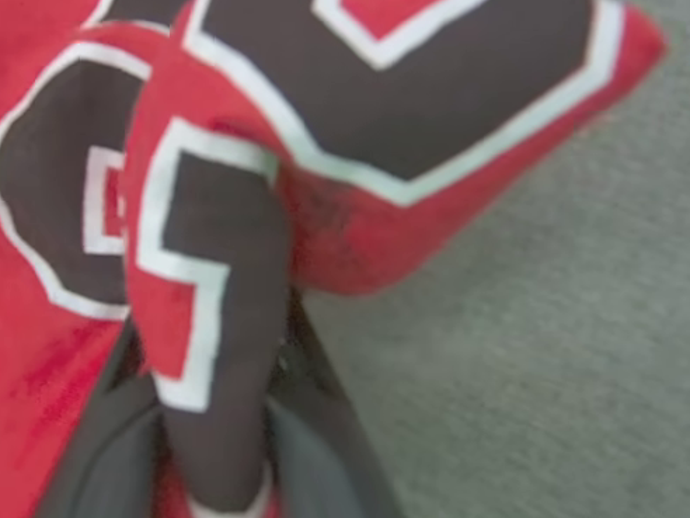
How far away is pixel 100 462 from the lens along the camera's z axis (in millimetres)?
65

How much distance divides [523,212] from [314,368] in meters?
0.094

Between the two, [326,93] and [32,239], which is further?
[32,239]

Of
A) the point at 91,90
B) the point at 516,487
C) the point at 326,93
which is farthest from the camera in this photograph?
the point at 516,487

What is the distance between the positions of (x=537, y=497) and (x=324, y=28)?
0.111m

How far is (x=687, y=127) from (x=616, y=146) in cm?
1.6

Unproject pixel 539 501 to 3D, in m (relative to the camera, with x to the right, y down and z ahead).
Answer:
(0.038, 0.049, 0.148)

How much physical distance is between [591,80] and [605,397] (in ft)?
0.310

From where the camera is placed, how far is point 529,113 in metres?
0.074

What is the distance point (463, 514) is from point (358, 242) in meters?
0.087

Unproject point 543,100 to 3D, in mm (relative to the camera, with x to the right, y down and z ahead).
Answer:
(19, -16, 74)

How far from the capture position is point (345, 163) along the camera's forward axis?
0.073 metres

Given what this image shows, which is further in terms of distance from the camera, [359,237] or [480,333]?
[480,333]

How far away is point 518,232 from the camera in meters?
0.161

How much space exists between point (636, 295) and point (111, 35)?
119mm

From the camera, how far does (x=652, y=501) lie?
147 millimetres

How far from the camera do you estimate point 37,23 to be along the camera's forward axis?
0.112m

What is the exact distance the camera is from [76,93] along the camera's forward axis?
0.309 feet

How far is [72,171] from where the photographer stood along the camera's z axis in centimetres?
9.7

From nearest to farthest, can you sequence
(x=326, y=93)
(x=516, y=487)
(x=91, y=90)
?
(x=326, y=93), (x=91, y=90), (x=516, y=487)

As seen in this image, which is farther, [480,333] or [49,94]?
[480,333]

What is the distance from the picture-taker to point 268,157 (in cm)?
7.3

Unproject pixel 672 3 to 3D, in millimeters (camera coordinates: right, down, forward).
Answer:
(76, -60, 177)
